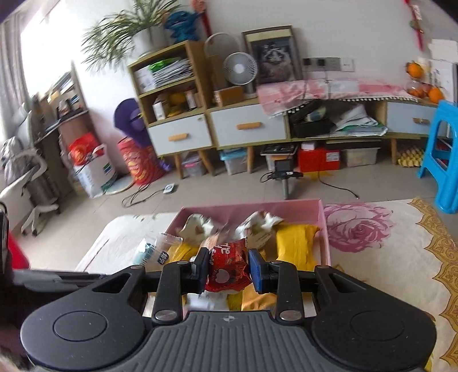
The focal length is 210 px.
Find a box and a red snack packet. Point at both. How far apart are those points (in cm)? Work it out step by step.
Box: at (286, 206), depth: about 33.7 cm
Red snack packet: at (227, 267), depth: about 12.4 cm
Offset in the image plane: about 9.8 cm
Depth offset = 33.7 - 12.4 = 21.3 cm
Straight-line distance = sqrt(offset in the image plane^2 + depth offset^2) = sqrt(9.8^2 + 21.3^2) = 23.4 cm
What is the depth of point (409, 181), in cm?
81.5
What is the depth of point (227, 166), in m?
1.243
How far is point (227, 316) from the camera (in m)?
0.056
